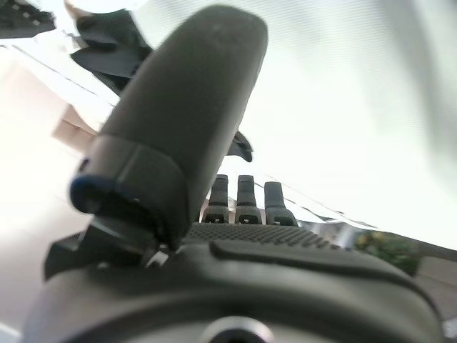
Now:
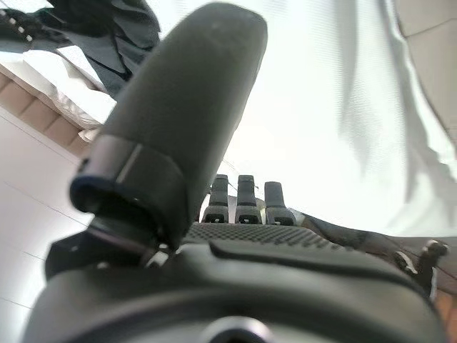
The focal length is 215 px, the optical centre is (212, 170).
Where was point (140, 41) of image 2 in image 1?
hidden
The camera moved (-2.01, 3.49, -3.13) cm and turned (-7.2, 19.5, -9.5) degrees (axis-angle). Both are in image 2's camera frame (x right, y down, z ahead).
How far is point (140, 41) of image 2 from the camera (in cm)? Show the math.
Match in image 1: hidden, so can't triangulate
Depth ~ 36.2 cm
